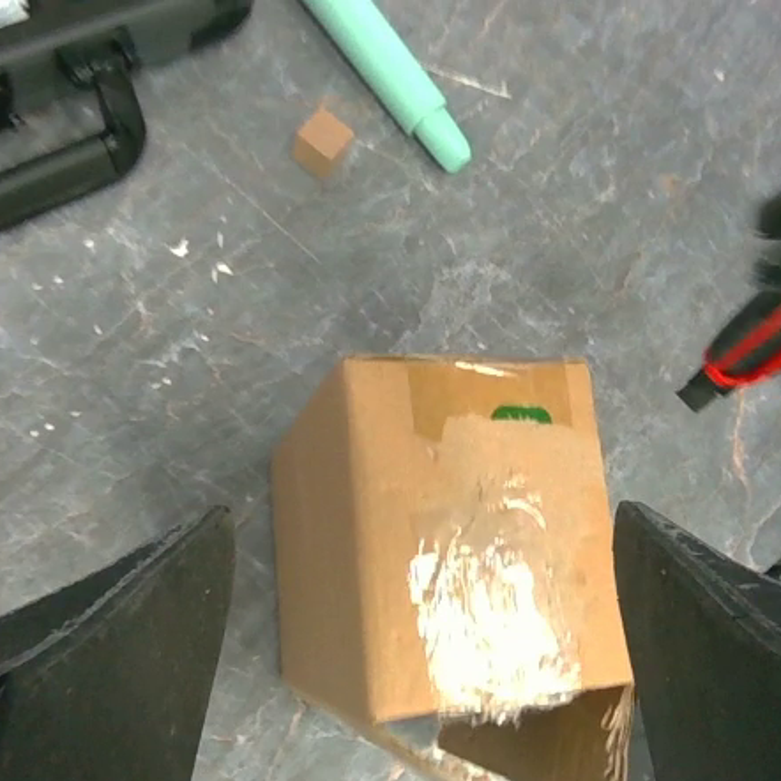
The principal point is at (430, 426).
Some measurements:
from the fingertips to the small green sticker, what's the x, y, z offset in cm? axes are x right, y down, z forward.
(2.9, -2.3, 11.5)
